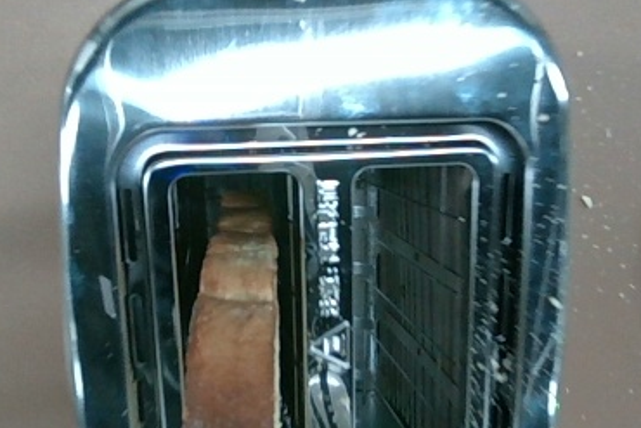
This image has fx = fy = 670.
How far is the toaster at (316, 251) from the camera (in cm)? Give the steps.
Real size ≈ 15.0 cm
Opposite edges: (62, 229), (564, 273)
Size in the image = √((564 − 62)² + (273 − 229)²) = 504 px
Depth = focal length × real size / size in the image = 670 × 15.0 / 504 = 19.9 cm
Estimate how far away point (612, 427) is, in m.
0.431
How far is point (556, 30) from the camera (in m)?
0.372
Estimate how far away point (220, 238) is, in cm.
16.9
